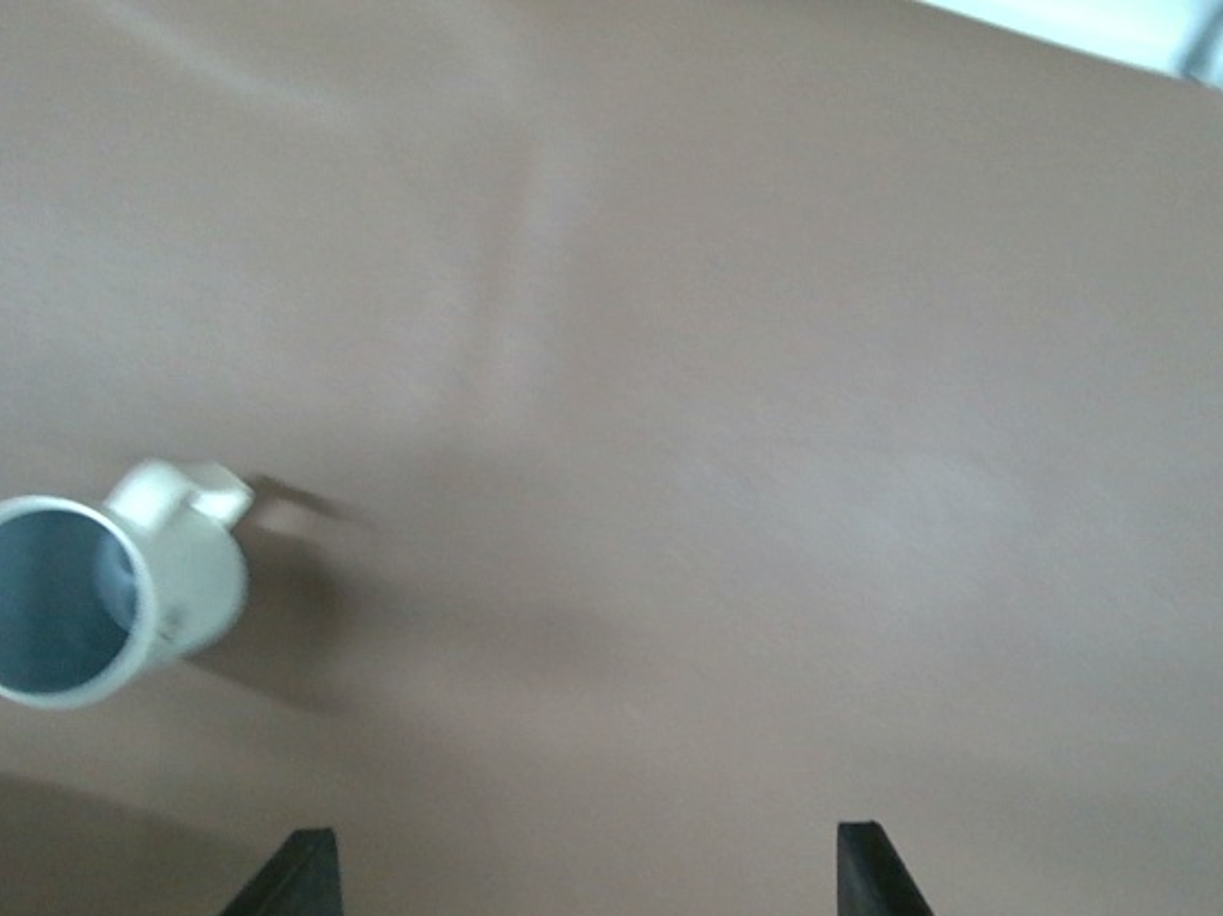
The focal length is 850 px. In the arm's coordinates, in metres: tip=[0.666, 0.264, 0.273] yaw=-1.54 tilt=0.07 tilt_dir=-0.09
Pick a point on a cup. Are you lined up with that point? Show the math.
Cup: at (69, 597)
Where the gripper would land: (617, 621)
Offset right in the picture ~ -0.245 m
Offset up in the picture ~ 0.024 m
Picture right, in the arm's axes = (cos(yaw), sin(yaw)) = (cos(-1.54), sin(-1.54)) = (0.031, -1.000)
Picture up, in the arm's axes = (-sin(yaw), cos(yaw)) = (1.000, 0.031)
Move = offset right * picture right + offset up * picture up = -0.245 * (0.031, -1.000) + 0.024 * (1.000, 0.031) = (0.016, 0.246) m
New position = tip + move = (0.666, 0.264) + (0.016, 0.246) = (0.682, 0.510) m
Distance to move = sqrt(0.016**2 + 0.246**2) = 0.247 m
Lined up (within 0.02 m)? 0.247 >= 0.02, so no
